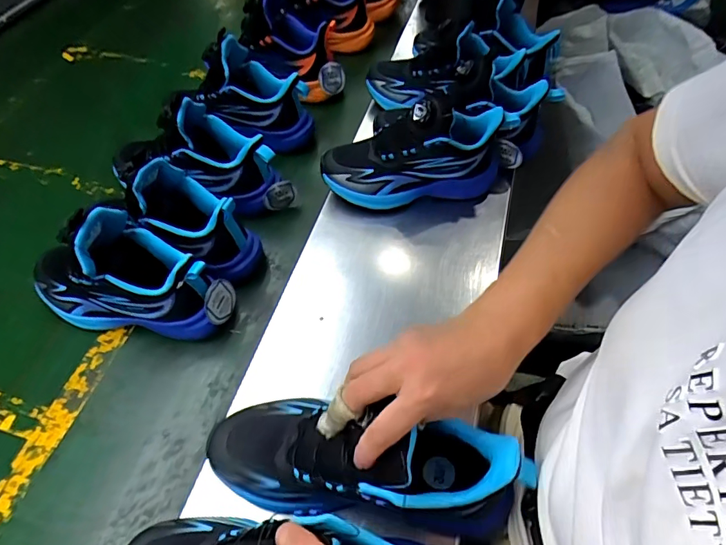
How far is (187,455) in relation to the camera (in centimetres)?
45.0

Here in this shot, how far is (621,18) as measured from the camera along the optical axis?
1.107m

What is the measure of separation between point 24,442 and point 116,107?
0.506 metres

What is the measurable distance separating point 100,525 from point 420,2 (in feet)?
3.147

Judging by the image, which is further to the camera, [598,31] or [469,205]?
[598,31]

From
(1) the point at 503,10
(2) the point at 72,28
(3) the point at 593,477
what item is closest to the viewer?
(3) the point at 593,477

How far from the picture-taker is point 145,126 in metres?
0.729

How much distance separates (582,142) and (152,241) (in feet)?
3.064

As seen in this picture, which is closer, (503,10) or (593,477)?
(593,477)

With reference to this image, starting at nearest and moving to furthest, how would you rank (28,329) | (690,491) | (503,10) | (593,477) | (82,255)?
(690,491)
(593,477)
(82,255)
(28,329)
(503,10)

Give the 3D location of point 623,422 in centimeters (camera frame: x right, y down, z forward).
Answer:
(13.8, 7.9, 23.8)

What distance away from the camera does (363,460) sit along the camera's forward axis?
314 millimetres

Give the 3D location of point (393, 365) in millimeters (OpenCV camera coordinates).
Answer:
(21, 62, 305)

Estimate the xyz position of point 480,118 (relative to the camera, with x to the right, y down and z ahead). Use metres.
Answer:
(0.145, -0.189, 0.553)

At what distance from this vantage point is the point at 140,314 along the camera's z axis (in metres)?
0.487

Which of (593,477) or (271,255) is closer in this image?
(593,477)

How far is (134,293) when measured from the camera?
0.461 metres

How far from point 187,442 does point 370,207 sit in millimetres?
337

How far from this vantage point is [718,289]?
0.212 meters

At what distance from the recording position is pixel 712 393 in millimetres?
187

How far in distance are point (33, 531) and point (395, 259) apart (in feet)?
1.444

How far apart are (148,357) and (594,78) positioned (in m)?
0.977

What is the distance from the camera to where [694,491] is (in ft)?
0.638
